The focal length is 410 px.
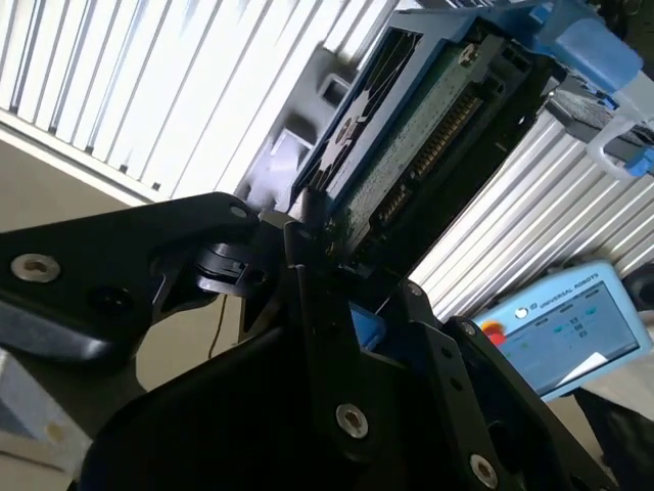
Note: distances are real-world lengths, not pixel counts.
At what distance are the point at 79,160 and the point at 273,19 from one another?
11.07 inches

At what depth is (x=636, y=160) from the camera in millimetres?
295

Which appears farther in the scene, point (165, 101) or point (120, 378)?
point (165, 101)

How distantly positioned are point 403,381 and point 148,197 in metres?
0.477

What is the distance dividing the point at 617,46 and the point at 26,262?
125 mm

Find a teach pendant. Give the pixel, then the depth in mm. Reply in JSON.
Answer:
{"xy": [562, 327], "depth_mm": 558}

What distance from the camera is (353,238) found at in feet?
0.406

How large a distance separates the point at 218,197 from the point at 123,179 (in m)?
0.435

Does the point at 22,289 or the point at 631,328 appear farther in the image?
the point at 631,328

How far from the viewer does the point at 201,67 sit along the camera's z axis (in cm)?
41.4

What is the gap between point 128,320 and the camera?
0.221ft

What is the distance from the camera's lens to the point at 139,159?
1.538ft

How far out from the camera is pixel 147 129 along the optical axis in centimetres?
45.0

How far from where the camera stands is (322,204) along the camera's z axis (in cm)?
15.0

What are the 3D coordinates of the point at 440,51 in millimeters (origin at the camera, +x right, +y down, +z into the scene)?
(35, -58, 122)

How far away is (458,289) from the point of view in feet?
1.824

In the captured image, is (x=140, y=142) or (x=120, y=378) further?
(x=140, y=142)

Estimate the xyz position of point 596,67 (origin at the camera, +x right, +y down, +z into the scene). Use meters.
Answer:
(0.060, -0.039, 0.089)
